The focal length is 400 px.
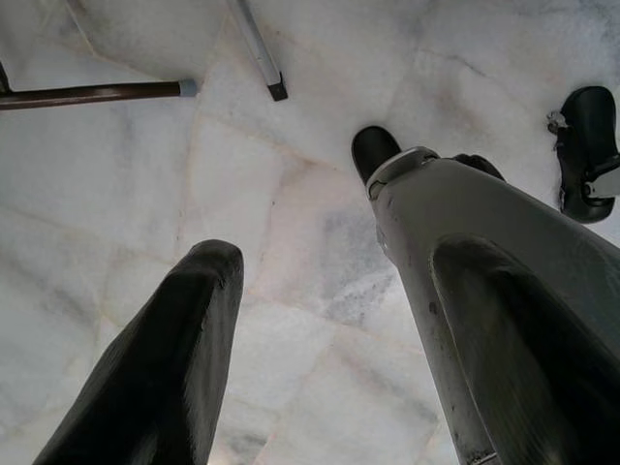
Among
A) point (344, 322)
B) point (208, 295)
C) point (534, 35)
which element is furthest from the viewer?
point (344, 322)

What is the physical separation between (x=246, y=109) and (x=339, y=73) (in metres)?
0.143

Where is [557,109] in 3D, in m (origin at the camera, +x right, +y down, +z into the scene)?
(0.335, -0.165, 0.550)

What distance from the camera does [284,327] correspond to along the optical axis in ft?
2.200

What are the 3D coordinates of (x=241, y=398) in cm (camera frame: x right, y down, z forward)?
(-13.7, 31.1, 71.7)

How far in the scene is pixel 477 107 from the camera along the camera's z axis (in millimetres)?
557

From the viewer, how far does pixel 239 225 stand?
625 millimetres

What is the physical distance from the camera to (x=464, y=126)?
565mm

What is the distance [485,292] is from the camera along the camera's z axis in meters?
0.076

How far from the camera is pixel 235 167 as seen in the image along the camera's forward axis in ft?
1.966

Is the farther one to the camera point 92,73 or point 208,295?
point 92,73

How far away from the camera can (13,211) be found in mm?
655

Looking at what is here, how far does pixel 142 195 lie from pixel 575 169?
2.126 ft

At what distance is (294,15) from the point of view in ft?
1.760

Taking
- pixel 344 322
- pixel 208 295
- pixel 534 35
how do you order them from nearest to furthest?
pixel 208 295 → pixel 534 35 → pixel 344 322

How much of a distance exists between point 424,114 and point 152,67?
1.302ft

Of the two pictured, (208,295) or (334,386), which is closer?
(208,295)

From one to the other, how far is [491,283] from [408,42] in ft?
1.789

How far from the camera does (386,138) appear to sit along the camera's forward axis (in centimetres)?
56.5

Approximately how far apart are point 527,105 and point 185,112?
0.488 meters

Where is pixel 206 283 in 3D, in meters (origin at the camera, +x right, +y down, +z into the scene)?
(-0.020, 0.010, 0.072)

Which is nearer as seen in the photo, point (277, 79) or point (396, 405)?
point (277, 79)

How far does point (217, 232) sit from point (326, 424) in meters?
0.406
